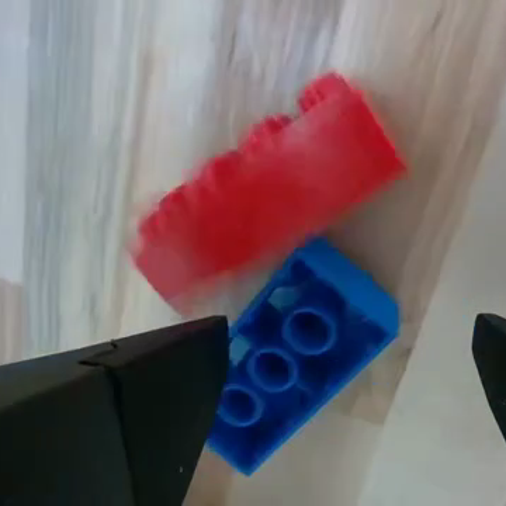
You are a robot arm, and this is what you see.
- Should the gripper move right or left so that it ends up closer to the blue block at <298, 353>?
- Left.
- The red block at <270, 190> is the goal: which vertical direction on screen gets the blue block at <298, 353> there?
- Up.
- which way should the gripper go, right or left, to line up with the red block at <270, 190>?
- Left.
